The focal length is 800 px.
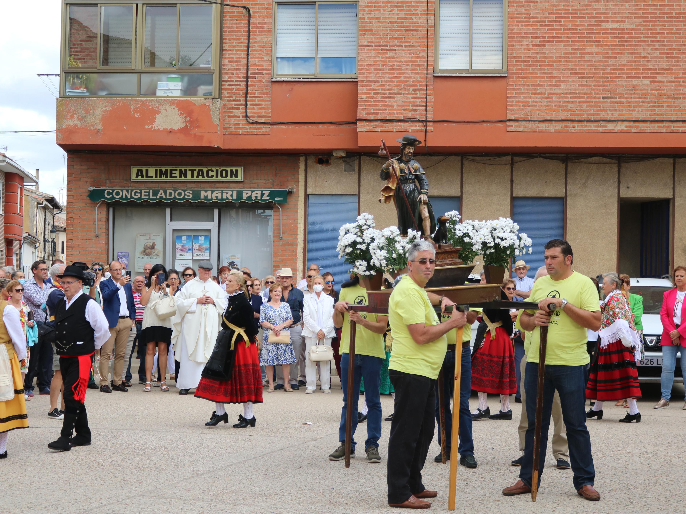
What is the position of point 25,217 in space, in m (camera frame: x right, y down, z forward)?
(-24.47, -3.07, 62.45)

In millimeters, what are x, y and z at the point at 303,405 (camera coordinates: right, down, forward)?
(-582, 2198, 11935)

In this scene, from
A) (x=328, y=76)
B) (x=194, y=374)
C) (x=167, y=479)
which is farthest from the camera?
(x=328, y=76)

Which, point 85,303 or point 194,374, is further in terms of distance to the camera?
point 194,374

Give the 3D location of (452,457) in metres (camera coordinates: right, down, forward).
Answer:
(0.81, 1.49, 5.99)

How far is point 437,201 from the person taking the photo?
17.7m

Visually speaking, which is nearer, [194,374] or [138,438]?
[138,438]

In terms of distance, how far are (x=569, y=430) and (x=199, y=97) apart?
41.7ft

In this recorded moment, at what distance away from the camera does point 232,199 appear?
1780cm

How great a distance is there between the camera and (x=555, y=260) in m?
6.55

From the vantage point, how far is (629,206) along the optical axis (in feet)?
62.2

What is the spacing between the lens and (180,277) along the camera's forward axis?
1799cm

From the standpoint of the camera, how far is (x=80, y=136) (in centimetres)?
1730

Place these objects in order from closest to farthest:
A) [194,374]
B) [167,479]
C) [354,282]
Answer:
[167,479], [354,282], [194,374]

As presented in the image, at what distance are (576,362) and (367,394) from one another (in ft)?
7.39

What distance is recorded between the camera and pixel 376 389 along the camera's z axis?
7.87 meters

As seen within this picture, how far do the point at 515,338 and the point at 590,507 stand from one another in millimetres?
5338

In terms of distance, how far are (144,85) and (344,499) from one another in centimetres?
1327

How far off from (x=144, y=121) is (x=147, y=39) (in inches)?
77.1

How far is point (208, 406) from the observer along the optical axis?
466 inches

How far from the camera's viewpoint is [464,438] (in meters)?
7.74

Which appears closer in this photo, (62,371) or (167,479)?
(167,479)

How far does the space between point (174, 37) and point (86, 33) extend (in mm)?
1950
